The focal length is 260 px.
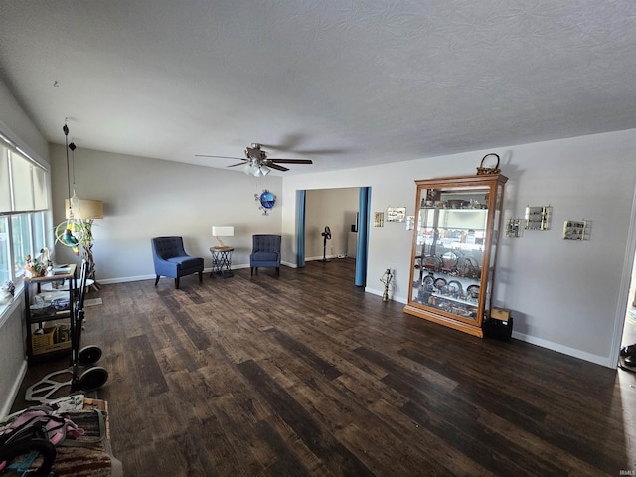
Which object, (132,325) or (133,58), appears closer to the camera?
(133,58)

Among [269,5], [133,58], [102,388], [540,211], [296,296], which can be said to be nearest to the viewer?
[269,5]

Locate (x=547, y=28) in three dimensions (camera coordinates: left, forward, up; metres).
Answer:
(-1.18, 1.34, 1.09)

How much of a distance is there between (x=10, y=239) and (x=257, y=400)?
2756mm

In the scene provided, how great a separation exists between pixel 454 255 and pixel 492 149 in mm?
1594

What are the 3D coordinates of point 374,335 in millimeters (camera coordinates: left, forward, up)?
(-734, 3398, -1266)

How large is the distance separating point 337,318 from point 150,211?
15.0ft

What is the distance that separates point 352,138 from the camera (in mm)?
3422

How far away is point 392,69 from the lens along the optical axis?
5.86 ft

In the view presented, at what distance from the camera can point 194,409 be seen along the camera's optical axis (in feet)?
6.72

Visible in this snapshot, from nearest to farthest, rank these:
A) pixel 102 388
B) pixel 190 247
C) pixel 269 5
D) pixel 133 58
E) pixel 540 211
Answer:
pixel 269 5
pixel 133 58
pixel 102 388
pixel 540 211
pixel 190 247

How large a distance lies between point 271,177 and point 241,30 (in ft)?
19.3

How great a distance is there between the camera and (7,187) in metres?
2.49

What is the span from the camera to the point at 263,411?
2.05 m

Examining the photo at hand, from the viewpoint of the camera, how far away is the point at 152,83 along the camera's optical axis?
2.13 metres

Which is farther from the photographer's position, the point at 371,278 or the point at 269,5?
the point at 371,278

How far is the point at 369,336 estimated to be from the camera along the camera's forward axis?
3.37 meters

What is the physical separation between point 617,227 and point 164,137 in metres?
5.68

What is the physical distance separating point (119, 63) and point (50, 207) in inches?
160

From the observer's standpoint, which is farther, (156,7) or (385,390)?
(385,390)

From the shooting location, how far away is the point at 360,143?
12.0ft

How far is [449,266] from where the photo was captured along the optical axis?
4.07 meters

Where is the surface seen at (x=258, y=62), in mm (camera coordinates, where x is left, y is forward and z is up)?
(400, 1758, 1192)
